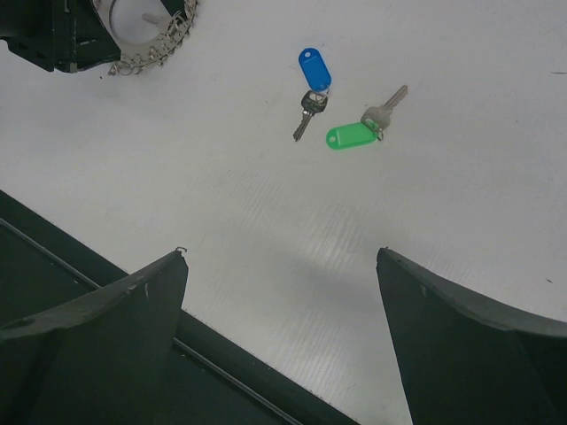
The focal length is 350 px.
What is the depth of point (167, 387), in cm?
34.0
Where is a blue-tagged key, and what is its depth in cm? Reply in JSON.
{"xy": [315, 71], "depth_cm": 33.8}
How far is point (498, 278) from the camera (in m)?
0.283
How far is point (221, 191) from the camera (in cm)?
35.1
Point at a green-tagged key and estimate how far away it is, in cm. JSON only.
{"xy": [355, 135], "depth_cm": 32.3}
